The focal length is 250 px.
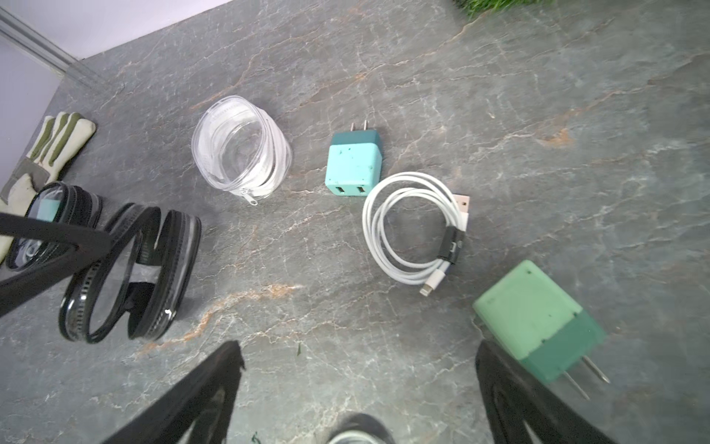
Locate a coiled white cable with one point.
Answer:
[415,226]

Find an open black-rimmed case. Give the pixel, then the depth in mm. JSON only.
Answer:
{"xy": [126, 272], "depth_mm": 169}

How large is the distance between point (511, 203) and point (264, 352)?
21.4 cm

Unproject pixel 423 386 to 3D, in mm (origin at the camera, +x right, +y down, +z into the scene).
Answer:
(43, 101, 159)

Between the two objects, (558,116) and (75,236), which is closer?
(75,236)

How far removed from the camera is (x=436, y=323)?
0.551 ft

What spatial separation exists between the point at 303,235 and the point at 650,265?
0.757ft

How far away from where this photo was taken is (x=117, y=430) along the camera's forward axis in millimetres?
214

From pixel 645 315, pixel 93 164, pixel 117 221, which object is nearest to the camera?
pixel 645 315

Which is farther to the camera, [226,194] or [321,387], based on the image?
[226,194]

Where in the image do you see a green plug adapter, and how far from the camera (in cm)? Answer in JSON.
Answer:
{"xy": [538, 319], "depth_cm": 13.1}

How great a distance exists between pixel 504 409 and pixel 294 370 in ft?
0.49

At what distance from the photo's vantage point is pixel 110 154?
0.36m

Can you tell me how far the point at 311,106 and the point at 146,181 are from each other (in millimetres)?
232

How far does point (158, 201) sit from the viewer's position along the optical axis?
293mm

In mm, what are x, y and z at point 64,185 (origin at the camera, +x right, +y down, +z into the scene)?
(-352, -34, 298)

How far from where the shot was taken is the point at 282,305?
0.20m

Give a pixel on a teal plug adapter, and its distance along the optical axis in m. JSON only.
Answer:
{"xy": [355, 163], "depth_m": 0.196}

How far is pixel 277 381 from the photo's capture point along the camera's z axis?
0.612ft

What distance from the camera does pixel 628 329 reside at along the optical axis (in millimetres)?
139

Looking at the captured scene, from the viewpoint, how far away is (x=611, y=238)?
0.505ft
